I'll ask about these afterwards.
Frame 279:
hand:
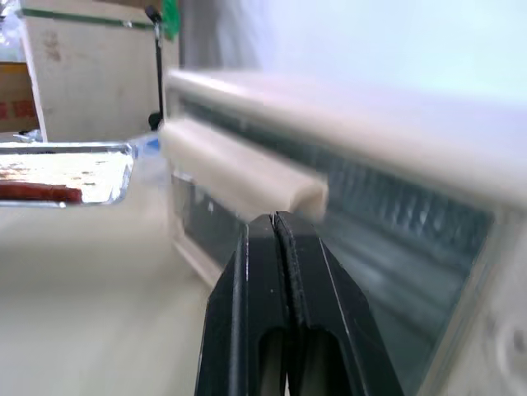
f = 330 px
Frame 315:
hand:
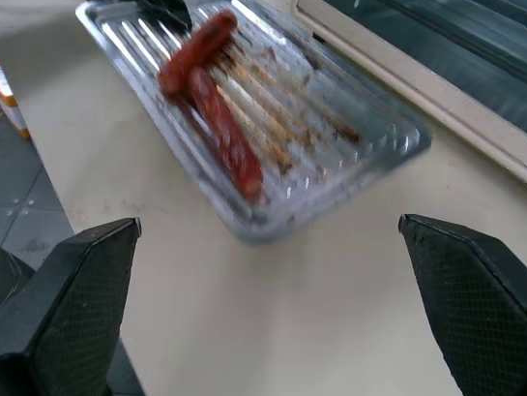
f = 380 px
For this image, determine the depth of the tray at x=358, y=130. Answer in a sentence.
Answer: It's roughly 26.4 cm from the lens.
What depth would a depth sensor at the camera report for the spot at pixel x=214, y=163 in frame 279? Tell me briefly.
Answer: 20.9 cm.
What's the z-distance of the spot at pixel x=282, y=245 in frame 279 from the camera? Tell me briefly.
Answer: About 7.5 cm from the camera.
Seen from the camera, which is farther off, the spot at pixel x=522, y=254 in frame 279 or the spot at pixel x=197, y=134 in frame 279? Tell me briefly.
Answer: Probably the spot at pixel x=197, y=134 in frame 279.
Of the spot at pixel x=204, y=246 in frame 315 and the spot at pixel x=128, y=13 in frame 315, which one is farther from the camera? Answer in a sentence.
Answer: The farther one is the spot at pixel x=128, y=13 in frame 315.
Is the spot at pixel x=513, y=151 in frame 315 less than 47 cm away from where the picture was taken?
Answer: Yes.
